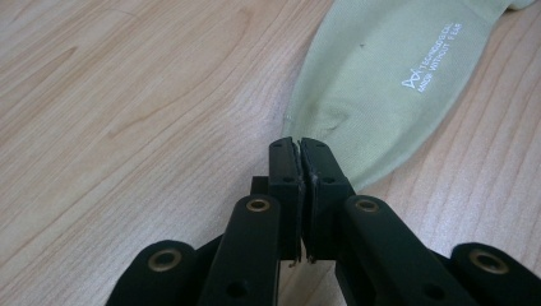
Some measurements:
### What's the camera depth reading for the spot at pixel (28,272)? Answer in a sentence.
The range from the camera to the spot at pixel (28,272) is 4.1 inches.

### Check: the spot at pixel (417,130) nearer than 8 inches to camera? Reply YES or NO.
YES

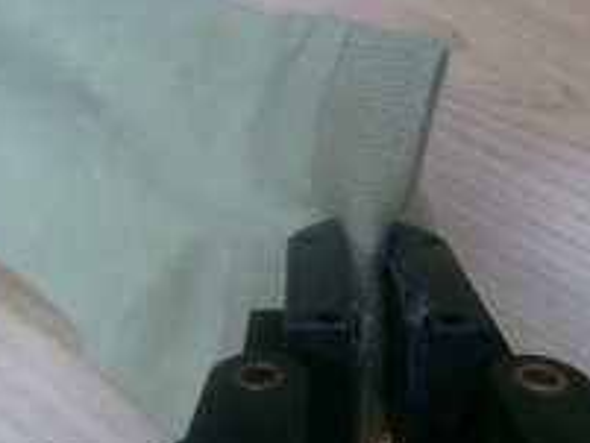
### What's the camera depth reading for the spot at pixel (256,415)? Answer in a sentence.
The range from the camera to the spot at pixel (256,415) is 2.6 inches.

### Check: the spot at pixel (104,259) nearer than 10 inches to camera? Reply YES or NO.
YES

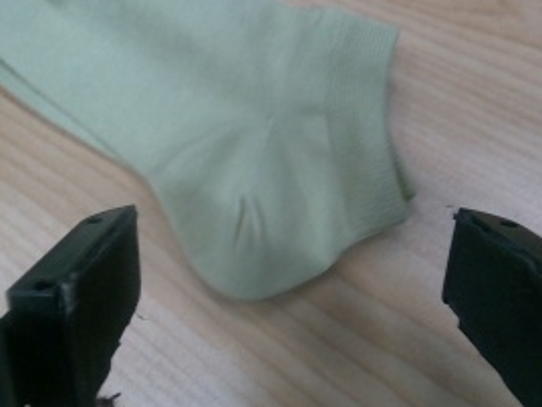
### What's the camera depth reading for the spot at pixel (498,101)? Answer in a sentence.
The range from the camera to the spot at pixel (498,101) is 6.0 inches.

### Check: the spot at pixel (393,19) nearer than 9 inches to camera? Reply YES or NO.
YES

